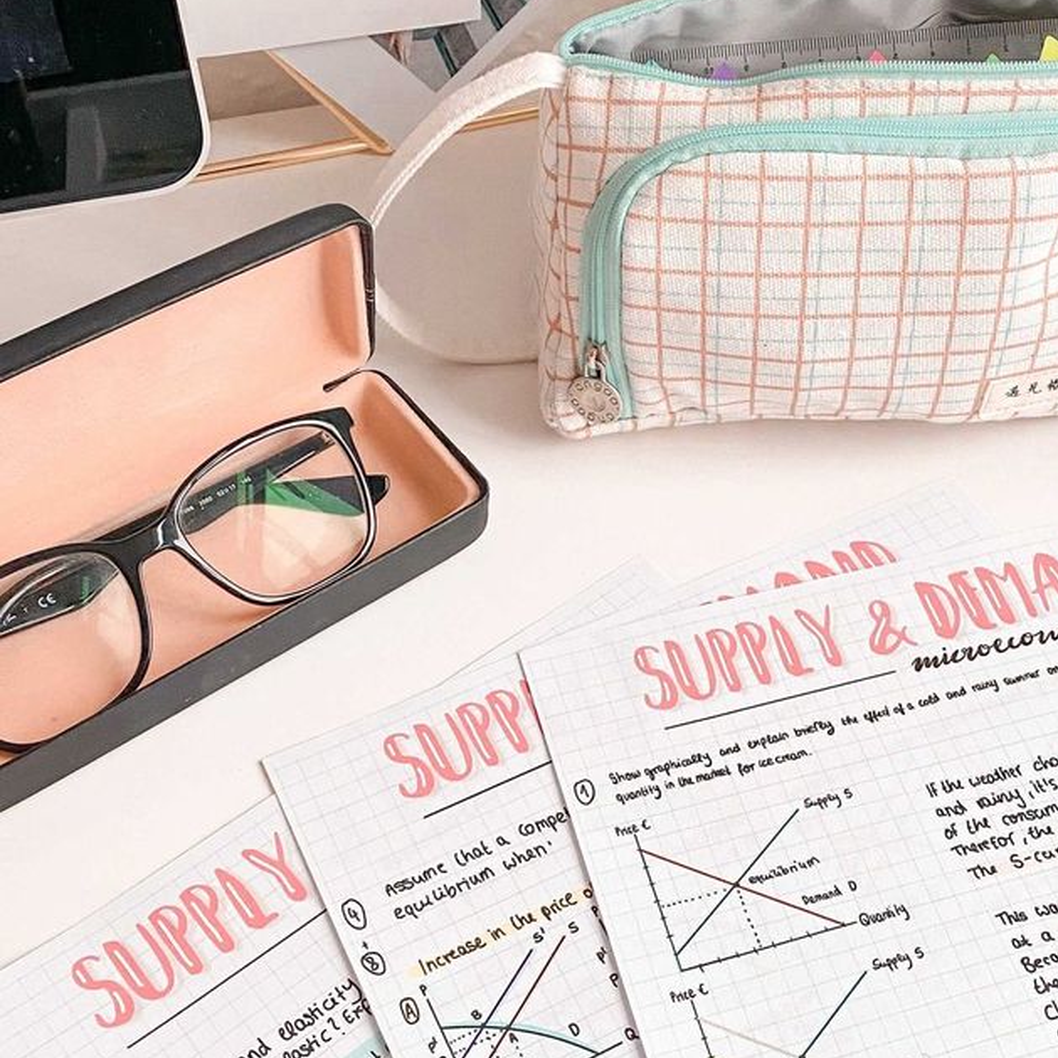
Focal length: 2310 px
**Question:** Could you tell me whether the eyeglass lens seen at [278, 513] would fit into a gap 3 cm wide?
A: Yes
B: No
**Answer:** B

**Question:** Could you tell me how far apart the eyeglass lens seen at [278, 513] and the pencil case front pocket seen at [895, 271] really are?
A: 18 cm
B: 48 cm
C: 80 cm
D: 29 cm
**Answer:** A

